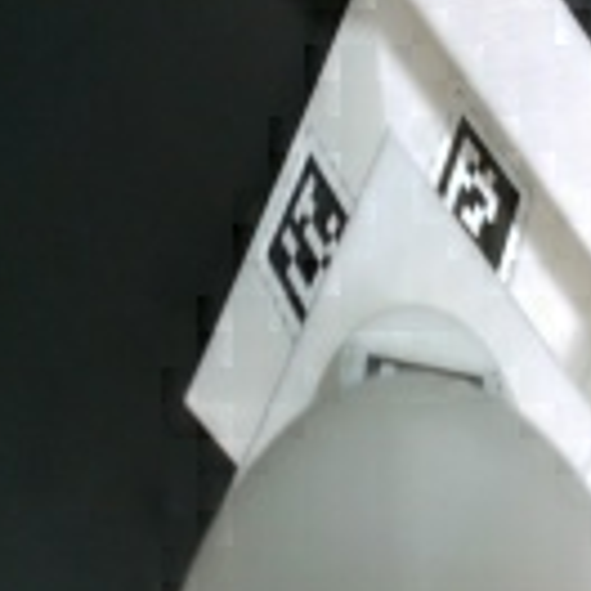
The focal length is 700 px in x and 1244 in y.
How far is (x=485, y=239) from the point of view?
18.1 centimetres

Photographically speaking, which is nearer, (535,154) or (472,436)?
(472,436)

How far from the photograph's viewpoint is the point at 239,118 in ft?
0.652

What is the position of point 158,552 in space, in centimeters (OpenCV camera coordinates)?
(-4.0, 4.3, 21.6)

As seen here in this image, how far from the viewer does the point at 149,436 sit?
0.696ft

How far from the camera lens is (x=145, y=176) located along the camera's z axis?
203 millimetres

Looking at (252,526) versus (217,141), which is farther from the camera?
(217,141)

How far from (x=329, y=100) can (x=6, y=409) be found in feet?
0.352

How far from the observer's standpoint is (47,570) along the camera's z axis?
0.220m

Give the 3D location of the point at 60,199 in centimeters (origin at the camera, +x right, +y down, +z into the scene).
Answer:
(-6.4, -1.5, 20.6)

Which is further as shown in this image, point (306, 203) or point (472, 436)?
point (306, 203)

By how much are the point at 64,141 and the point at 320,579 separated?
0.480 feet

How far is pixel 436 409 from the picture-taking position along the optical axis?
0.285 ft

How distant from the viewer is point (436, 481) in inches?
3.23

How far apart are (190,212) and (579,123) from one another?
0.105 m

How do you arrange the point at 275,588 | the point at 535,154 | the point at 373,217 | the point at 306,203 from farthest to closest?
the point at 306,203 > the point at 535,154 > the point at 373,217 > the point at 275,588

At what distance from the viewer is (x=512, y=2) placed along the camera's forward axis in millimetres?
158

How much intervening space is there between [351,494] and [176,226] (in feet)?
0.425

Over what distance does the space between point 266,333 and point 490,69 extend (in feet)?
0.226

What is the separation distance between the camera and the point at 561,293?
18.3 centimetres

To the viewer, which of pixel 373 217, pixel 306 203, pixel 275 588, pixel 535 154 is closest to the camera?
pixel 275 588

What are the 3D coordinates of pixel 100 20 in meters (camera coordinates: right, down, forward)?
(-0.051, -0.041, 0.199)

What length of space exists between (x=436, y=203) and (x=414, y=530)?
6.1 centimetres
